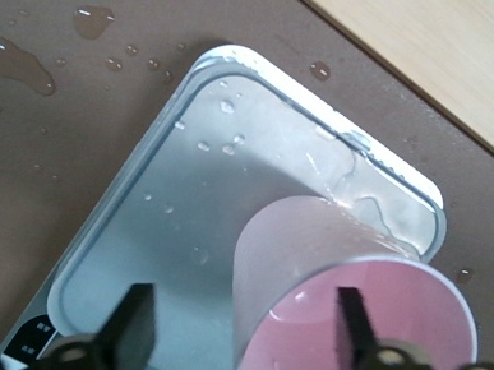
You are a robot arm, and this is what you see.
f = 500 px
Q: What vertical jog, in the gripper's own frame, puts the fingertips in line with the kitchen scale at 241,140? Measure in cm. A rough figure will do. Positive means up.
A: 6
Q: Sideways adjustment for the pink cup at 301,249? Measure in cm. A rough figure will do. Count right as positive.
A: 2
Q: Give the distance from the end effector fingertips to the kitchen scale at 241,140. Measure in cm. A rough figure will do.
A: 8
